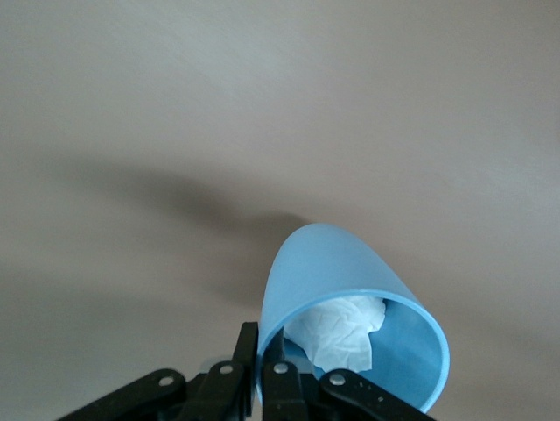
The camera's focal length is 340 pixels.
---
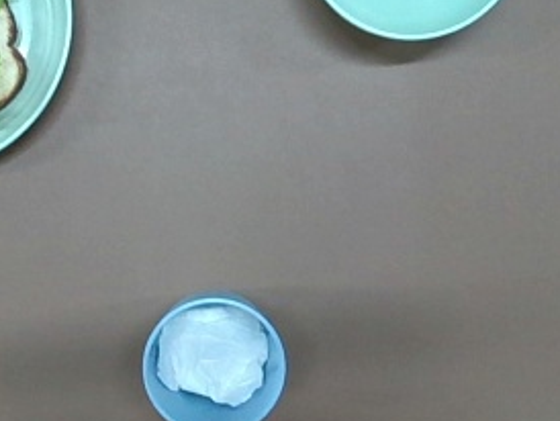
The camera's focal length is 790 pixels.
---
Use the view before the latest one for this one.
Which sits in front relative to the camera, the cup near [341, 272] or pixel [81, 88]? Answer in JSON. {"answer": "cup near [341, 272]"}
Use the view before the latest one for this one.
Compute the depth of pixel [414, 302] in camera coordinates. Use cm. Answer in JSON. {"answer_cm": 13.1}
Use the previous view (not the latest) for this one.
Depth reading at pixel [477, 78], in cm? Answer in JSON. {"answer_cm": 29.6}
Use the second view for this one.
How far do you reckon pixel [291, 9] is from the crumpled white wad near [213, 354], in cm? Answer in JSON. {"answer_cm": 23.1}
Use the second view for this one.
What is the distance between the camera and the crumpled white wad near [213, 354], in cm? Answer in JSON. {"answer_cm": 48.3}
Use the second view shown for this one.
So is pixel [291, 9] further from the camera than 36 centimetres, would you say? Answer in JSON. {"answer": true}
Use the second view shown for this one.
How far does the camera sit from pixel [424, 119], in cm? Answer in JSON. {"answer_cm": 54.0}
